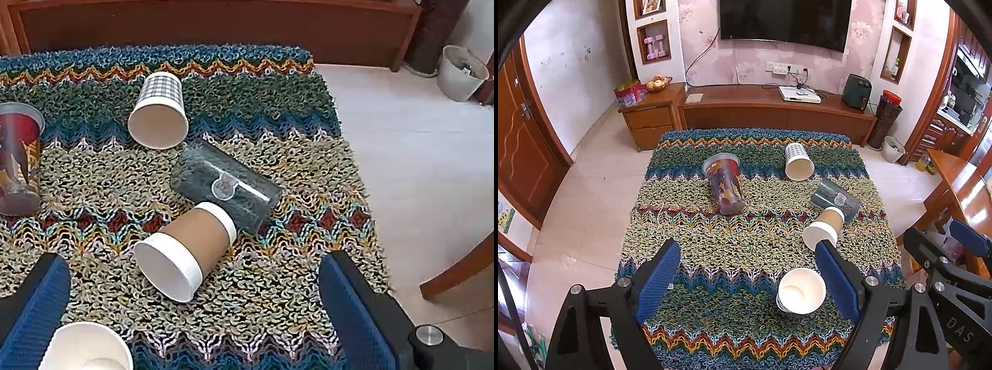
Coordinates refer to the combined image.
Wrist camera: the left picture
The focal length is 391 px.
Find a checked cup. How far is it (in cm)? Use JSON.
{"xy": [159, 110], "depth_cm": 47.6}
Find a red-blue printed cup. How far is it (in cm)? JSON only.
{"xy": [12, 161], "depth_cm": 41.9}
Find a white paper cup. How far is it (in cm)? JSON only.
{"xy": [86, 367], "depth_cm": 33.0}
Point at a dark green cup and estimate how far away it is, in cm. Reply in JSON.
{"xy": [225, 182], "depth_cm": 40.9}
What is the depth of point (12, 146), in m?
0.428
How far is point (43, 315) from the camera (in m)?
0.093
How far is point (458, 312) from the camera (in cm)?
99.2
